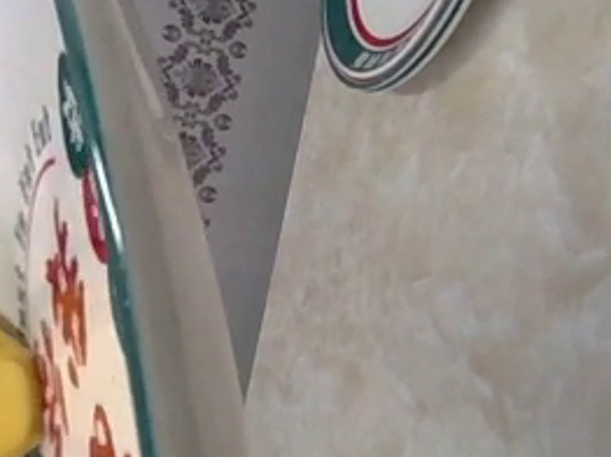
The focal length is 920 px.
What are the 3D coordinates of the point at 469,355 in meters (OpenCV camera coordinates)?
(0.077, 0.060, 0.442)

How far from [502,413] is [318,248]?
0.24 meters

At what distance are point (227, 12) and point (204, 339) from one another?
2.280ft

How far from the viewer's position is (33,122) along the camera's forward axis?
153 mm

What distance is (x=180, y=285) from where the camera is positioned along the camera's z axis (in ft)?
0.21

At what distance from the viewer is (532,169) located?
0.42m

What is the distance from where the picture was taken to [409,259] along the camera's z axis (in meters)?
0.51

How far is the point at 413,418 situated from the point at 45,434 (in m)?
0.33

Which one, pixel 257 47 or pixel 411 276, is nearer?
pixel 411 276

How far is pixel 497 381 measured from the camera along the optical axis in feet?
1.38

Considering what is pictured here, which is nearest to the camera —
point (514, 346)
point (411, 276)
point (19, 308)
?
point (19, 308)

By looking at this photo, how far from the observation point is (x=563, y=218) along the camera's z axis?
0.40 meters

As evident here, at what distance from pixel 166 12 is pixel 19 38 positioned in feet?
1.93

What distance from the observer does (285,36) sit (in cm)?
75.3

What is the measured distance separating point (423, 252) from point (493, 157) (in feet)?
0.23

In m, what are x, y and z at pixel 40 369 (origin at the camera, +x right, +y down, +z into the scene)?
(-0.050, 0.027, 0.170)

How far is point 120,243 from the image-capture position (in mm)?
61

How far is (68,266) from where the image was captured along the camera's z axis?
151 millimetres

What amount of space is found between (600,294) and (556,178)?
0.06 m

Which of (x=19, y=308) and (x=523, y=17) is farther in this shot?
(x=523, y=17)

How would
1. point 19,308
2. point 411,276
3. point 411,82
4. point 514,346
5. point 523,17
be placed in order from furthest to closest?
point 411,82 > point 411,276 > point 523,17 > point 514,346 > point 19,308

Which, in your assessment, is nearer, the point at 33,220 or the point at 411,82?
the point at 33,220

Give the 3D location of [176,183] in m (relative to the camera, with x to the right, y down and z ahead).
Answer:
(-0.010, -0.003, 0.067)
